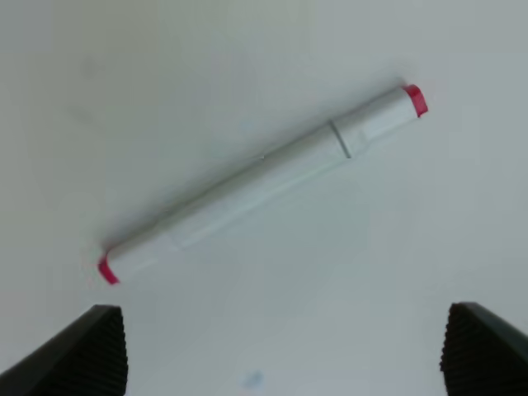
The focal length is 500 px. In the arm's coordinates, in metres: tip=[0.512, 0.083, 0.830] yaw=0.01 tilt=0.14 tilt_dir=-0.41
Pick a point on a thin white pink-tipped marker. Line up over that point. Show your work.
Thin white pink-tipped marker: pixel (262, 181)
Going straight down, the gripper lands at: (242, 156)
Gap right in the image ≈ 0.009 m
Gap up in the image ≈ -0.012 m
Image right, in the arm's axes = (cos(yaw), sin(yaw)) = (cos(0.01), sin(0.01)) = (1.000, 0.010)
Image up, in the arm's axes = (-sin(yaw), cos(yaw)) = (-0.010, 1.000)
Move = gap right × image right + gap up × image up = 0.009 × (1.000, 0.010) + (-0.012) × (-0.010, 1.000) = (0.009, -0.012) m
Target = tip + move = (0.512, 0.083) + (0.009, -0.012) = (0.521, 0.071) m
Distance to move = √(0.009² + (-0.012)²) = 0.015 m
Lined up before moving (within 0.02 m)? 0.015 < 0.02, so yes
